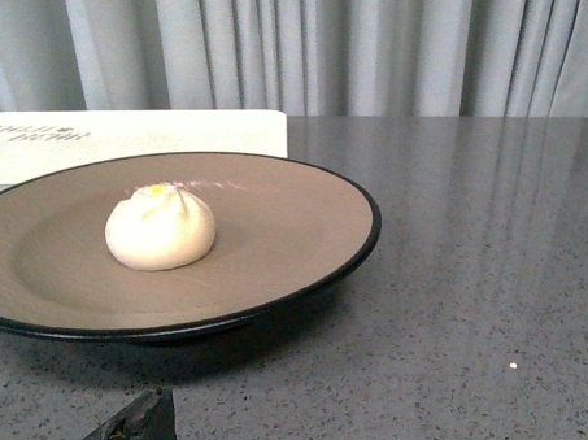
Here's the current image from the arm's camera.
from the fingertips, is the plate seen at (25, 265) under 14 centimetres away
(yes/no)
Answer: No
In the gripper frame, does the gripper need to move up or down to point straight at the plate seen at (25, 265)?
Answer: Down
